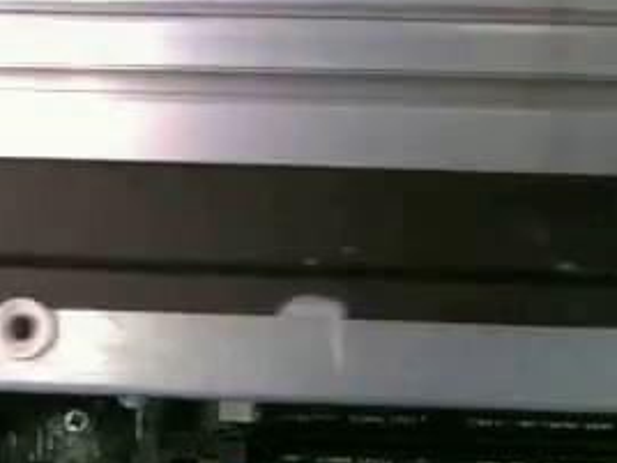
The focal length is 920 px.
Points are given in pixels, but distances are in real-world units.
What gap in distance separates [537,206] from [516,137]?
186 millimetres

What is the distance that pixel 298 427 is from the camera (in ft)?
0.713

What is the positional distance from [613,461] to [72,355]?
0.171m

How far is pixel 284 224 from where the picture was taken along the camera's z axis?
7.1 centimetres

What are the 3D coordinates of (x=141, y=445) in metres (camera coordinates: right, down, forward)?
(-0.039, 0.051, 0.226)

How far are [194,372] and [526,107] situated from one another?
19.5 centimetres

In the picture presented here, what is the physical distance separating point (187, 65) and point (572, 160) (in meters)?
0.110

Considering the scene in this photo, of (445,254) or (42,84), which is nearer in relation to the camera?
(445,254)

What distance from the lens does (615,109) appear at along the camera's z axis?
246mm

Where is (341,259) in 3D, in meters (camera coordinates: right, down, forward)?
(0.003, 0.002, 0.071)

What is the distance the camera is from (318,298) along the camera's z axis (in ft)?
0.235

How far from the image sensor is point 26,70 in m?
0.262

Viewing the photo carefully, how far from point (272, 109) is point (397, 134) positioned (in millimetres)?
35

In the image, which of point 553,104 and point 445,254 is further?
point 553,104

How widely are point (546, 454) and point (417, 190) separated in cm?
16.2

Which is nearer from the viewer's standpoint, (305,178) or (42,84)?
(305,178)

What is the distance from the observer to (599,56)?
0.806 ft

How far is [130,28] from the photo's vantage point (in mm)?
259

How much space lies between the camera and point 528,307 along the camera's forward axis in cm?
7.0

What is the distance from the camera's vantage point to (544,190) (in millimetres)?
69

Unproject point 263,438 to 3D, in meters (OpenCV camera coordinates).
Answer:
(-0.010, 0.047, 0.211)
